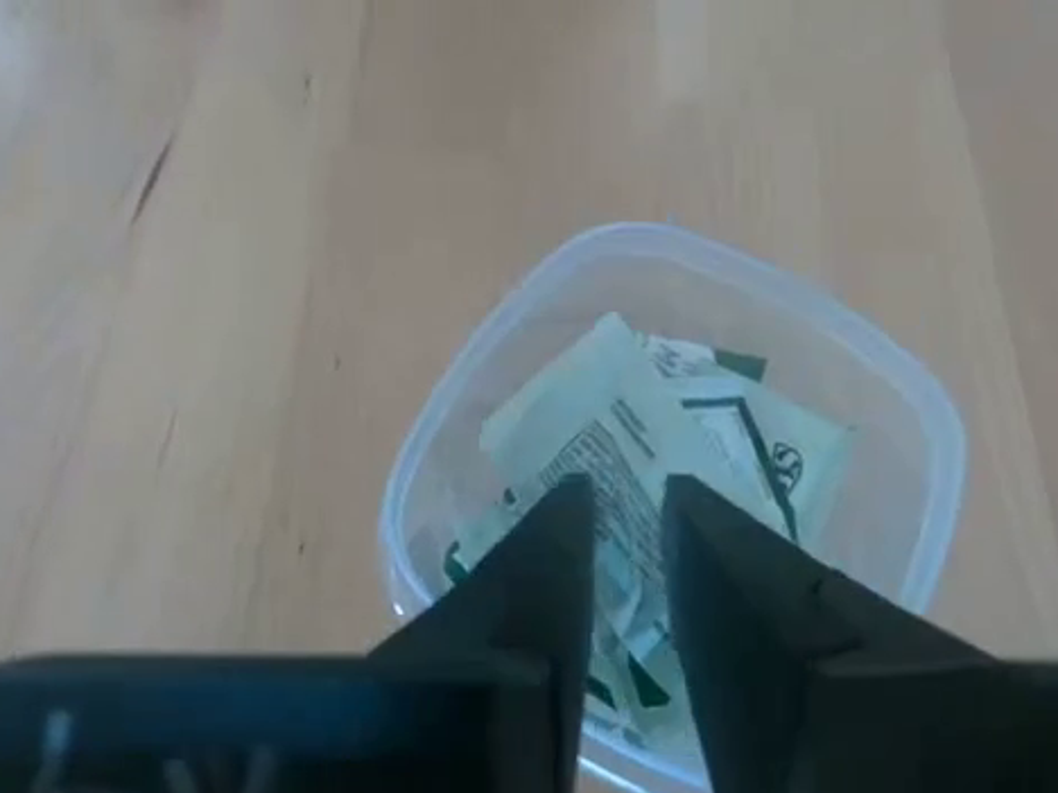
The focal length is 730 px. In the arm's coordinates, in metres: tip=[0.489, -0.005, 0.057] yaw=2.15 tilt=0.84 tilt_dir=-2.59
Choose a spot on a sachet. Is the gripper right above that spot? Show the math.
Sachet: pixel (677, 452)
Going straight down, the gripper lands at: (616, 559)
Gap right in the picture ≈ 0.011 m
Gap up in the picture ≈ 0.019 m
Picture right, in the arm's axes = (cos(yaw), sin(yaw)) = (cos(2.15), sin(2.15)) = (-0.547, 0.837)
Picture up, in the arm's axes = (-sin(yaw), cos(yaw)) = (-0.837, -0.547)
Move = gap right × picture right + gap up × picture up = 0.011 × (-0.547, 0.837) + 0.019 × (-0.837, -0.547) = (-0.022, -0.001) m
Goal = tip + move = (0.489, -0.005) + (-0.022, -0.001) = (0.467, -0.006) m
Length of the move = √((-0.022)² + (-0.001)²) = 0.022 m
Lined up (within 0.02 m)? 0.022 ≥ 0.02, so no
